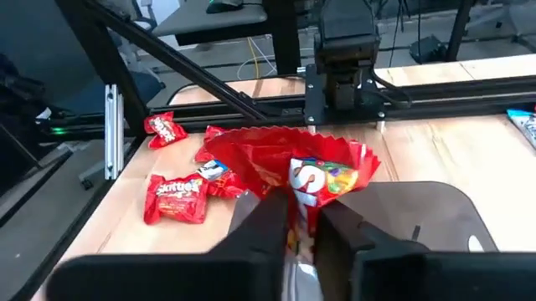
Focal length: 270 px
(1) how far to strafe and how far to raise or lower to aim at the red packet at (x=314, y=170)
Give it in centimeters. Write numbers in words.
Solution: right by zero centimetres and up by two centimetres
